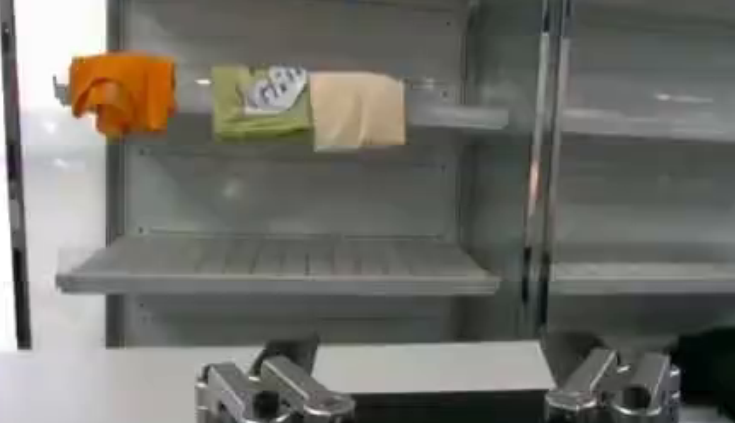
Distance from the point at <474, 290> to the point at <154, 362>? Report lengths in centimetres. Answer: About 78.9 centimetres, straight-line.
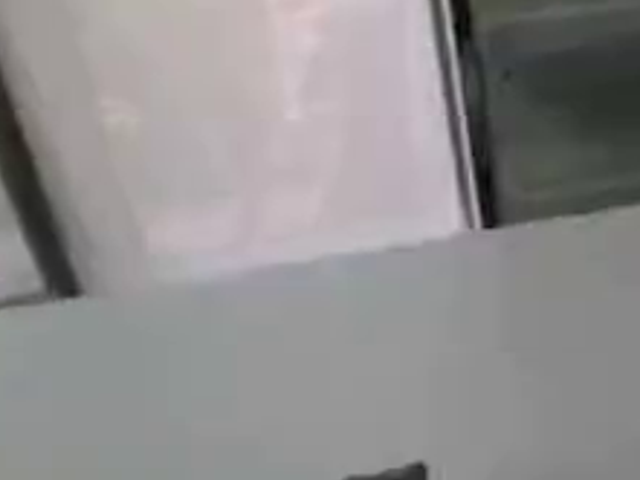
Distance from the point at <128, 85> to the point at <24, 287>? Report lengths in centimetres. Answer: About 42.8 centimetres, straight-line.
